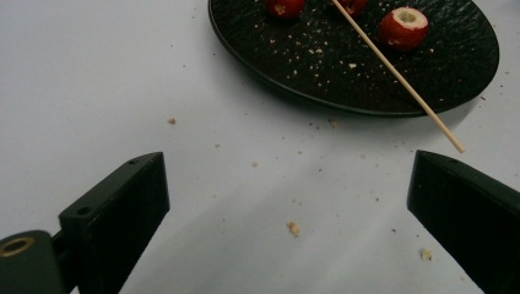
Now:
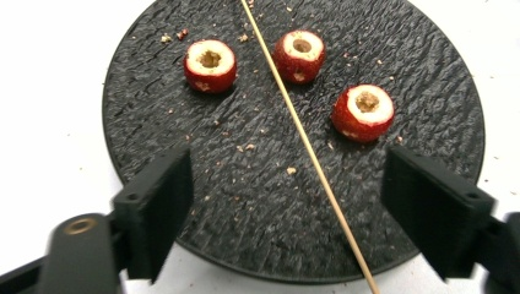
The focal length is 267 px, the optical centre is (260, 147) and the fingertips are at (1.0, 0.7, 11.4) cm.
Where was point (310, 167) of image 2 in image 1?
[367, 64]
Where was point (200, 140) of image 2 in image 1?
[280, 44]
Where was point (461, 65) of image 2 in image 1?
[471, 5]
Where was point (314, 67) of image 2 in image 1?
[362, 1]
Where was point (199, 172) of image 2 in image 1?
[284, 60]
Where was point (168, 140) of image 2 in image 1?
[258, 41]
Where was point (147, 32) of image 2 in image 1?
out of view
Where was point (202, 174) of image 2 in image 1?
[287, 62]
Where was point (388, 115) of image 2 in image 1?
[424, 24]
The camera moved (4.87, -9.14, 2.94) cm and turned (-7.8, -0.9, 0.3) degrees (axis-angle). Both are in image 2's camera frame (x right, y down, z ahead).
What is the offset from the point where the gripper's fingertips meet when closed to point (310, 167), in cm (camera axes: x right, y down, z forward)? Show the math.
Same point in image 1: (367, 64)
Lens distortion: small
With the camera's turn undone = (367, 64) rotated by (7.8, 0.9, -0.3) degrees = (377, 21)
Parallax in y = 21 - 167 = -146 px
Pixels from centre = 21 - 147 = -126 px
Depth = (focal length * move down - pixels from centre * move ahead) / parallax = (267 * (-9.14) - (-126) * 2.94) / (-146) = (-2440.38 - (-370.44)) / (-146) = -2069.94 / (-146) = 14.2 cm
Right of the camera = (x - centre x) * depth / focal length = (310 - 260) * 14.2 / 267 = 2.7 cm
Down from the camera = (y - centre y) * depth / focal length = (167 - 147) * 14.2 / 267 = 1.1 cm
Offset = (right, down, depth) - fingertips = (2.7, 1.1, 14.2) - (1.0, 0.7, 11.4) = (1.7, 0.4, 2.8) cm
Between the fingers? no
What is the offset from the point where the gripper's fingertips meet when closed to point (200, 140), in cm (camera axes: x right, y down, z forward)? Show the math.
Same point in image 1: (280, 44)
Lens distortion: small
With the camera's turn undone = (280, 44) rotated by (7.8, 0.9, -0.3) degrees = (285, -1)
Parallax in y = -1 - 140 = -141 px
Pixels from centre = -1 - 147 = -148 px
Depth = (focal length * move down - pixels from centre * move ahead) / parallax = (267 * (-9.14) - (-148) * 2.94) / (-141) = (-2440.38 - (-435.12)) / (-141) = -2005.26 / (-141) = 14.2 cm
Right of the camera = (x - centre x) * depth / focal length = (200 - 260) * 14.2 / 267 = -3.2 cm
Down from the camera = (y - centre y) * depth / focal length = (140 - 147) * 14.2 / 267 = -0.4 cm
Offset = (right, down, depth) - fingertips = (-3.2, -0.4, 14.2) - (1.0, 0.7, 11.4) = (-4.2, -1.1, 2.8) cm
Between the fingers? no
